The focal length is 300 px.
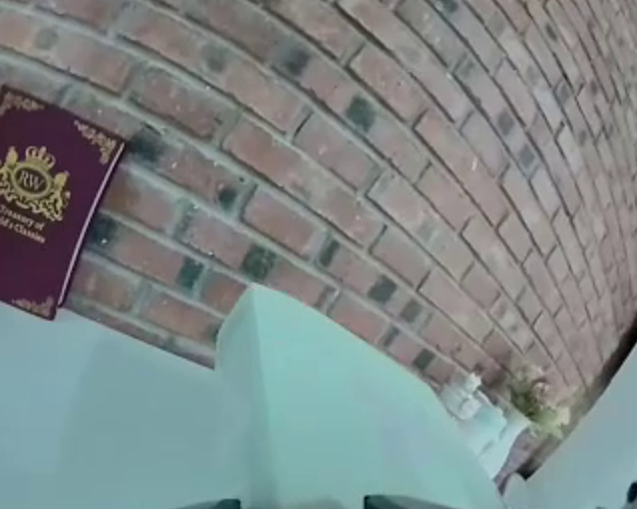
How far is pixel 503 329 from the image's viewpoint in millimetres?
589

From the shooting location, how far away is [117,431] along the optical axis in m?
0.20

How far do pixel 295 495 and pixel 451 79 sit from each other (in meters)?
0.52

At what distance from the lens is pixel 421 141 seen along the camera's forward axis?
0.43 meters

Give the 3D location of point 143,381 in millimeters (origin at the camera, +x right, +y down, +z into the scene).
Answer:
(-199, 135, 284)

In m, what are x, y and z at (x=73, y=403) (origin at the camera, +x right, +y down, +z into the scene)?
(-0.222, 0.121, 0.197)

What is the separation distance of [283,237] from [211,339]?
0.17 meters

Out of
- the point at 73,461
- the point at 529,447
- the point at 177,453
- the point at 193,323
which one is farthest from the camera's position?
the point at 529,447

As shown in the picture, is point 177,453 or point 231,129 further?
point 231,129

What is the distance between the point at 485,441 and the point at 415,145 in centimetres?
53.6

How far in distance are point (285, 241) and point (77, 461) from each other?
328 millimetres

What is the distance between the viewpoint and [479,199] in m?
0.48

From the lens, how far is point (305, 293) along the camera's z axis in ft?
1.38

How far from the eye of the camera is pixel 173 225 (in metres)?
0.34

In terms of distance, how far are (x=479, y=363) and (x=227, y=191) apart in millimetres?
599

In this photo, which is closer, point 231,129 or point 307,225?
point 231,129

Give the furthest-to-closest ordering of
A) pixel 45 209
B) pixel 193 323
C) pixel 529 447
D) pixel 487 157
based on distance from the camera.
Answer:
pixel 529 447, pixel 487 157, pixel 193 323, pixel 45 209

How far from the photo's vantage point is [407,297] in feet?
1.58

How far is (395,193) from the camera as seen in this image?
17.00 inches

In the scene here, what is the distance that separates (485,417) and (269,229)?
506mm

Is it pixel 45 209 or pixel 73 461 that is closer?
pixel 73 461

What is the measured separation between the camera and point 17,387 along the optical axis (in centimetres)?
17.0

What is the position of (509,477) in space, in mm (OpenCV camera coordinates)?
(584, 603, 644)
